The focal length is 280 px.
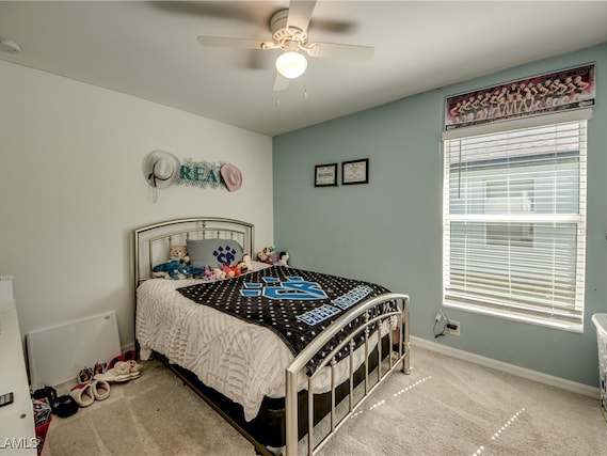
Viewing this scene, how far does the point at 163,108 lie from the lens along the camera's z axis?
2924 millimetres

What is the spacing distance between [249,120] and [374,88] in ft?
5.15

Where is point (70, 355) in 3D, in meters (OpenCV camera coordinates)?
(-1.91, 1.04, 2.29)

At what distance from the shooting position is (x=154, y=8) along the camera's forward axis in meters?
1.56

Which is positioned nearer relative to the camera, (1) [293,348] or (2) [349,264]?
(1) [293,348]

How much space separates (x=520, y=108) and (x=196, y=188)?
3.20 meters

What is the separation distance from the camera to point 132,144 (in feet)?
8.90

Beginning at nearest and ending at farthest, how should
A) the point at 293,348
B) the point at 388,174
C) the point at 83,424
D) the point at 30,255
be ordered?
the point at 293,348
the point at 83,424
the point at 30,255
the point at 388,174

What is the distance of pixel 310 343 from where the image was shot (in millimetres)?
1371

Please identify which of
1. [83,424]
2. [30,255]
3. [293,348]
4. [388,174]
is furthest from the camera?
[388,174]

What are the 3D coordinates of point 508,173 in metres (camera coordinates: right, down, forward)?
(1.72, -0.46, 2.30)

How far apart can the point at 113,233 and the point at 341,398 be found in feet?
8.00

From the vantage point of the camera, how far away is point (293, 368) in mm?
1222

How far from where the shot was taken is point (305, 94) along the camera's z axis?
2.68 meters

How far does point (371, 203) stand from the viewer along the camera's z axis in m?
3.08

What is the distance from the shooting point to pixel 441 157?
2.58 metres

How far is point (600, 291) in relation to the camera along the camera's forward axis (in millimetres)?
1932

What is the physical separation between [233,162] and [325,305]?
2.46m

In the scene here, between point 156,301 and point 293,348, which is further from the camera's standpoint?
point 156,301

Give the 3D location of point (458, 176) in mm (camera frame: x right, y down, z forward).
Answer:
(1436, -475, 2540)

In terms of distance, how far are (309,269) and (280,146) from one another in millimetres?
1822

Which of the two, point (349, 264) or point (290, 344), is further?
point (349, 264)

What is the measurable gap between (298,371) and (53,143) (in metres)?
2.64
